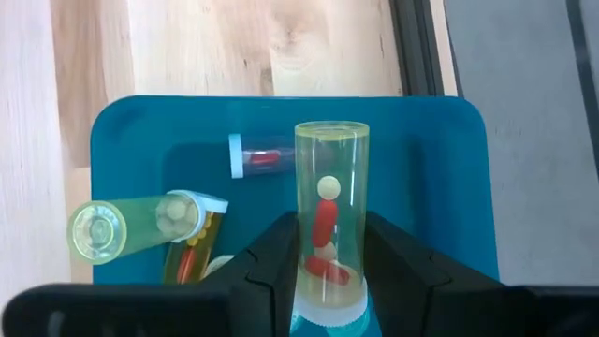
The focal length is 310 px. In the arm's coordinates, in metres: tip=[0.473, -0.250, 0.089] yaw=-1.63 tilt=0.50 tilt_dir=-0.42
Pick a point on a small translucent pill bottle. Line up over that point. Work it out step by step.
Small translucent pill bottle: pixel (331, 141)
Going straight down, the gripper lands at: (329, 221)
Gap right in the picture ≈ -0.006 m
Gap up in the picture ≈ 0.024 m
Picture right, in the arm's axes = (cos(yaw), sin(yaw)) = (cos(-1.63), sin(-1.63)) = (-0.059, -0.998)
Picture up, in the arm's axes = (-sin(yaw), cos(yaw)) = (0.998, -0.059)
Move = gap right * picture right + gap up * picture up = -0.006 * (-0.059, -0.998) + 0.024 * (0.998, -0.059) = (0.024, 0.005) m
Target = tip + move = (0.473, -0.250) + (0.024, 0.005) = (0.497, -0.245) m
Distance to move = sqrt(0.024^2 + 0.005^2) = 0.025 m
Already lined up (within 0.02 m)? 0.025 >= 0.02, so no
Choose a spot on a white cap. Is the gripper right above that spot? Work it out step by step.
White cap: pixel (236, 151)
Going straight down, the gripper lands at: (329, 221)
Gap right in the picture ≈ -0.034 m
Gap up in the picture ≈ 0.035 m
Picture right, in the arm's axes = (cos(yaw), sin(yaw)) = (cos(-1.63), sin(-1.63)) = (-0.059, -0.998)
Picture up, in the arm's axes = (-sin(yaw), cos(yaw)) = (0.998, -0.059)
Move = gap right * picture right + gap up * picture up = -0.034 * (-0.059, -0.998) + 0.035 * (0.998, -0.059) = (0.037, 0.032) m
Target = tip + move = (0.473, -0.250) + (0.037, 0.032) = (0.510, -0.218) m
Distance to move = sqrt(0.037^2 + 0.032^2) = 0.049 m
Lined up (within 0.02 m)? 0.049 >= 0.02, so no
